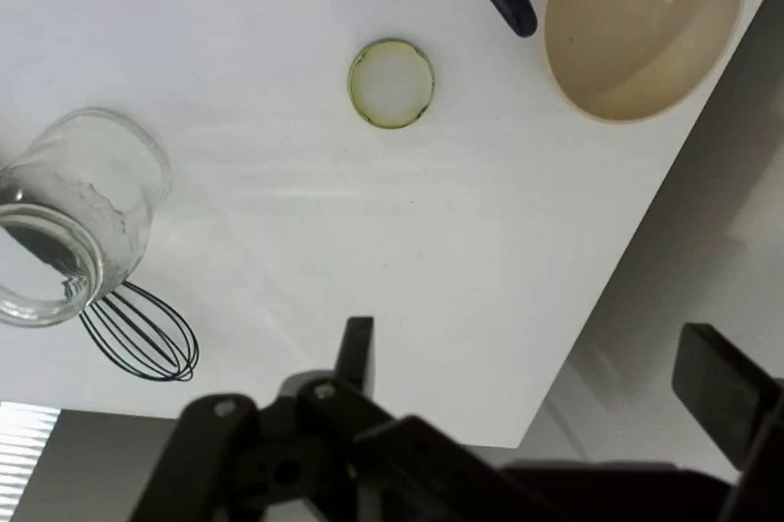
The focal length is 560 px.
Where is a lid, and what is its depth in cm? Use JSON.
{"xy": [390, 84], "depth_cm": 43.2}
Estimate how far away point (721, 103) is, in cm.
70.0
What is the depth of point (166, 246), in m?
0.453
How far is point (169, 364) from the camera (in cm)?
51.0
